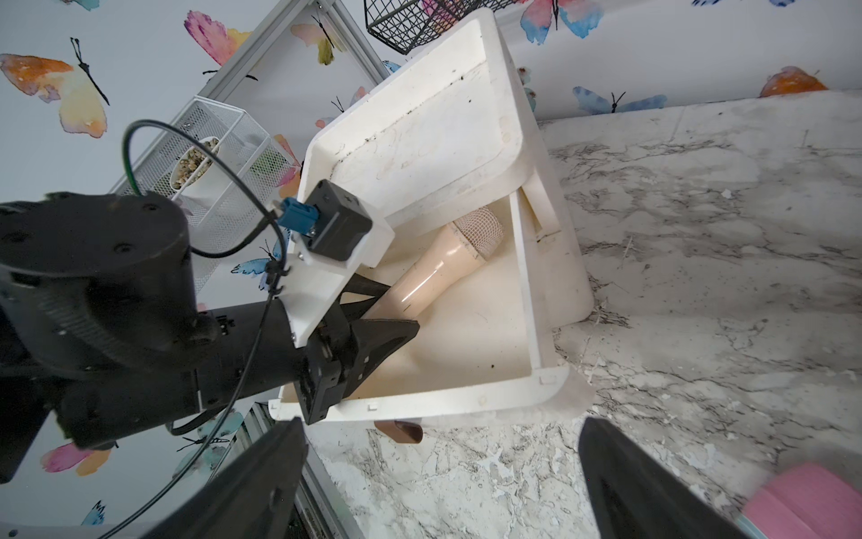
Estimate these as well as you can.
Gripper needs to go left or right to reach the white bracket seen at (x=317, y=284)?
left
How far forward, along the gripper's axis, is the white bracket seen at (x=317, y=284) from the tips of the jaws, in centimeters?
8.6
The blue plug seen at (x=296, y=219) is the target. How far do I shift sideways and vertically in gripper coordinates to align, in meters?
0.069 left, 0.041 up
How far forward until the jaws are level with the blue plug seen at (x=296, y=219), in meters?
0.080
